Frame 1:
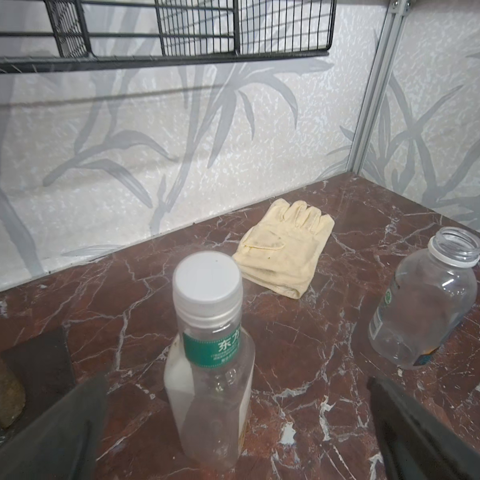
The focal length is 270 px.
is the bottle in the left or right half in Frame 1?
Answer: right
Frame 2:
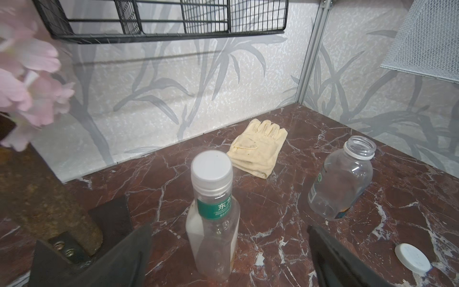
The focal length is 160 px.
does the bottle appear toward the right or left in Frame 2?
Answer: right
